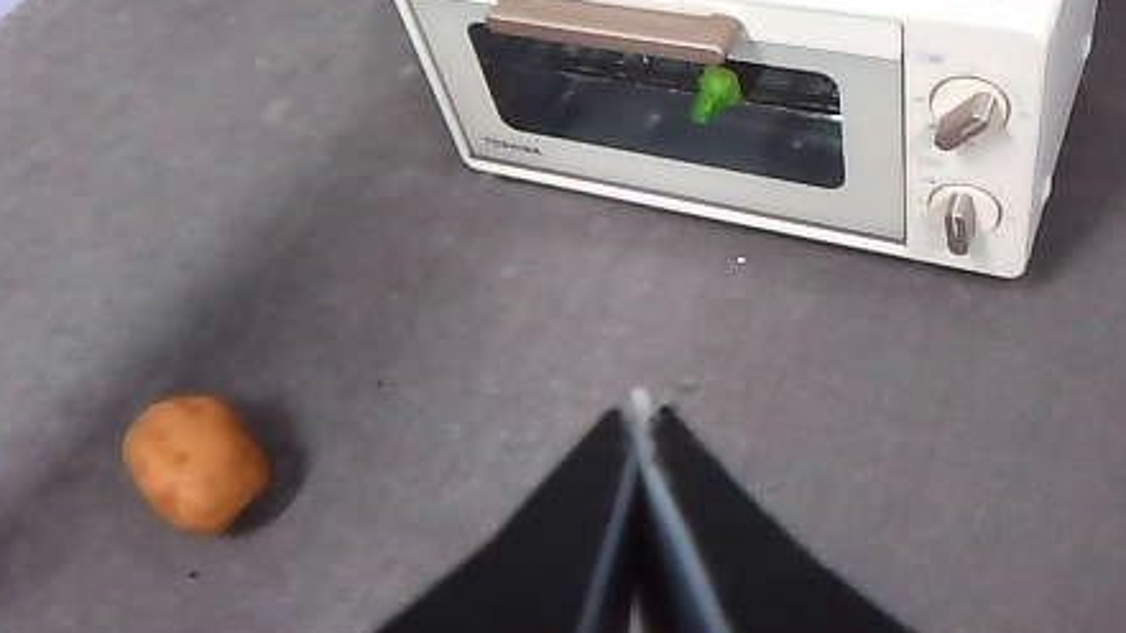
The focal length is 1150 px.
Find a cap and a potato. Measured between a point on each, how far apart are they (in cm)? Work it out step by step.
Cap: pixel (711, 90), depth ≈ 62.5 cm
Potato: pixel (197, 458), depth ≈ 61.3 cm
Gap in the image plane ≈ 33.7 cm
Depth gap = 62.5 - 61.3 = 1.2 cm
Straight-line distance = √(gap in the image plane² + depth gap²) = √(33.7² + 1.2²) = 33.7 cm
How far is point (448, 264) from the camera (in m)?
0.74
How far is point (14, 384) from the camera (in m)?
0.74
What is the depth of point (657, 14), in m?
0.58
